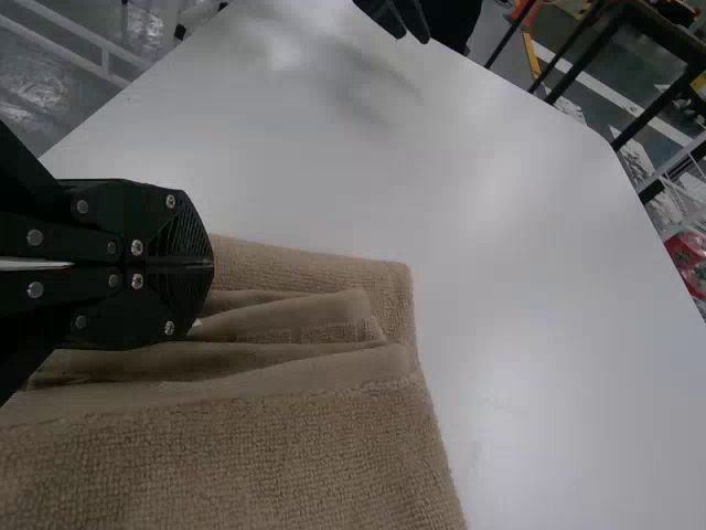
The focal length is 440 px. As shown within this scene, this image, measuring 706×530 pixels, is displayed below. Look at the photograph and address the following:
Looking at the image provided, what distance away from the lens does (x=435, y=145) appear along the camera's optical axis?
0.458 m

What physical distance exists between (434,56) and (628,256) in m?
0.369

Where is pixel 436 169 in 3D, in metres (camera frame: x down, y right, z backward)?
(-0.092, 0.077, -0.428)

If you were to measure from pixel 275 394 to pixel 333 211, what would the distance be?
0.537 feet

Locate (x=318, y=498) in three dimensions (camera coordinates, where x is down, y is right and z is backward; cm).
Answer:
(9.7, -1.6, -17.7)

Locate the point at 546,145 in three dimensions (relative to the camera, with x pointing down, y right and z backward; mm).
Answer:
(-161, 258, -593)

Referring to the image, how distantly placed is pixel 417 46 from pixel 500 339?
0.461 m

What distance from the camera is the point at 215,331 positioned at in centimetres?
21.0

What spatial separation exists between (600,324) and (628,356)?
3.3 cm

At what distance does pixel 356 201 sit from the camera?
1.129ft

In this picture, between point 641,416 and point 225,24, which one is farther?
point 225,24

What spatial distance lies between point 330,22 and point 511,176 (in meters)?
0.290

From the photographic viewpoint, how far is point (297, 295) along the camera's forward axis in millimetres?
236

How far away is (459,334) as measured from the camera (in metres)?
0.302

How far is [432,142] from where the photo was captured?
458mm

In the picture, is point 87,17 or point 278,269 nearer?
point 278,269

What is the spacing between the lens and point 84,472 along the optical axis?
0.154 metres

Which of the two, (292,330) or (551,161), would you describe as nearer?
(292,330)

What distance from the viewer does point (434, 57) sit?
61.0 cm

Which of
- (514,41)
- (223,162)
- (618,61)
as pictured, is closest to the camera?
(223,162)

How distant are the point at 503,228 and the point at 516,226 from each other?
21 mm

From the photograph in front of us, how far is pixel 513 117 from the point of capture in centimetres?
60.3

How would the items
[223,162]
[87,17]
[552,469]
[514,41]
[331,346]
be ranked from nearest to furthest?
[331,346], [552,469], [223,162], [87,17], [514,41]
